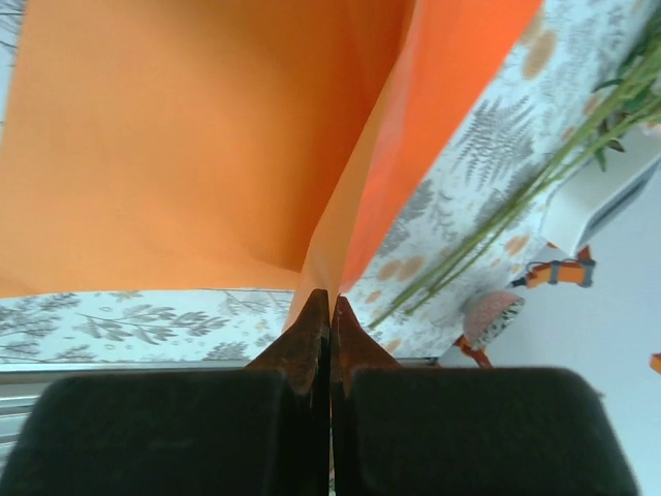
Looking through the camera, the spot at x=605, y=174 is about 57 cm away.
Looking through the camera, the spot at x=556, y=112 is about 43 cm away.
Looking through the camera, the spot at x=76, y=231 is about 20 cm away.
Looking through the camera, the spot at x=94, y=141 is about 18 cm away.
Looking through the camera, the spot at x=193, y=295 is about 28 cm away.
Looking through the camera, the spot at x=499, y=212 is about 51 cm away.
